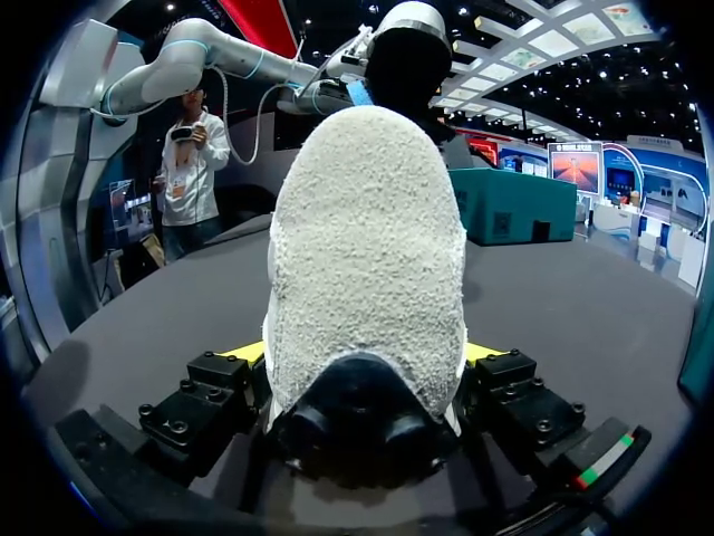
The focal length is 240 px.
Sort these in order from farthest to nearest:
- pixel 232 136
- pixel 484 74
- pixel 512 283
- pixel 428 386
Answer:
pixel 484 74, pixel 232 136, pixel 512 283, pixel 428 386

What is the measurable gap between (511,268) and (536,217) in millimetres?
196

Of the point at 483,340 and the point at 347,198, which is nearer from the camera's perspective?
the point at 347,198

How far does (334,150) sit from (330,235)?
27 mm

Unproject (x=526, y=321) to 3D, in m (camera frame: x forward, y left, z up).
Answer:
(0.169, -0.146, -0.057)

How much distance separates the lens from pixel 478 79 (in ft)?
13.755

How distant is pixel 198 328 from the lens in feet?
0.570

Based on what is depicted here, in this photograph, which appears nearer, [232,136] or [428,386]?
[428,386]

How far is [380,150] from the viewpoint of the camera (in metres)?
0.068

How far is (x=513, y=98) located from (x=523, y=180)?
22.943ft

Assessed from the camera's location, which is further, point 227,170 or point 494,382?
point 227,170

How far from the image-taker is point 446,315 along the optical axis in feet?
0.215

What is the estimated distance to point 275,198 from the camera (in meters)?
2.545

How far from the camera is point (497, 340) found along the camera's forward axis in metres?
0.153

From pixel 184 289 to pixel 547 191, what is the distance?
0.654 m

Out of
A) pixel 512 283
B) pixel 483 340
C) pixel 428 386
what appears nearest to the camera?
pixel 428 386

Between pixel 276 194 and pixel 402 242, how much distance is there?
9.037ft

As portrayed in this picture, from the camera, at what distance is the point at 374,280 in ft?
0.205

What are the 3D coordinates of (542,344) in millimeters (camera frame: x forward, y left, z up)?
(135, -141, -68)

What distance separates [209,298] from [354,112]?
257mm

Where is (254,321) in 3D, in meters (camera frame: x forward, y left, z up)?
(0.194, 0.097, -0.058)

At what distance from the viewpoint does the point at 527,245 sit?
15.36 inches

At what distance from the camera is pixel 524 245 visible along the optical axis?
39.1 centimetres
